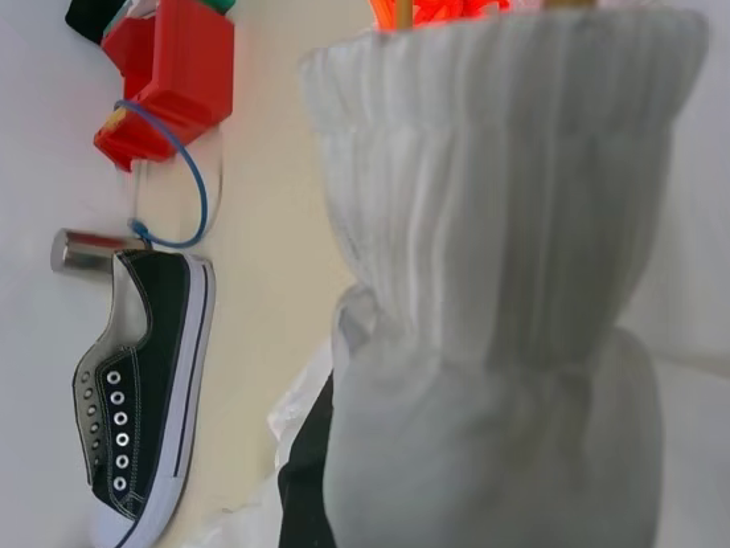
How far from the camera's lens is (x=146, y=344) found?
0.443m

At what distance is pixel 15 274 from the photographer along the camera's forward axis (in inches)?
20.15

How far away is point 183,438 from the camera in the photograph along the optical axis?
433mm

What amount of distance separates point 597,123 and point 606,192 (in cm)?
1.5

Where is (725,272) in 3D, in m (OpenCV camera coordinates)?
(0.133, -0.001, 0.188)

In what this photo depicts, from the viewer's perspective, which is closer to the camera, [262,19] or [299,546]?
[299,546]

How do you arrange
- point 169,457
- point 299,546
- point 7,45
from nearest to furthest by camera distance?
point 299,546 → point 169,457 → point 7,45

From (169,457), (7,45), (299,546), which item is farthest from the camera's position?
(7,45)

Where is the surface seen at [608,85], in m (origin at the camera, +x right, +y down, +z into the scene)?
(0.039, -0.030, 0.083)

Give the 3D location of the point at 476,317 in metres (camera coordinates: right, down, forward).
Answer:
(0.017, 0.006, 0.077)

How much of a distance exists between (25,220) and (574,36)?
0.590m

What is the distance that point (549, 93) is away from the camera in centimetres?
7.6

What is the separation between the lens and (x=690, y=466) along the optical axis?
182mm

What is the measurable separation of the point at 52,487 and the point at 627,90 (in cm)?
59.2

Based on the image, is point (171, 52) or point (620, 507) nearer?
point (620, 507)

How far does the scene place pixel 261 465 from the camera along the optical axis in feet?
1.225

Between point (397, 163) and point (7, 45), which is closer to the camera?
point (397, 163)

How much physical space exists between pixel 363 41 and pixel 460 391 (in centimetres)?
5.5

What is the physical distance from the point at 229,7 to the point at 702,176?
0.483 meters

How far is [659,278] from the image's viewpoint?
19.2 cm

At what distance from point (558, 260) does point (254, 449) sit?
34.5cm

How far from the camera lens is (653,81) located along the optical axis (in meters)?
0.115

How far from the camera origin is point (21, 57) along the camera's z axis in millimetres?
550
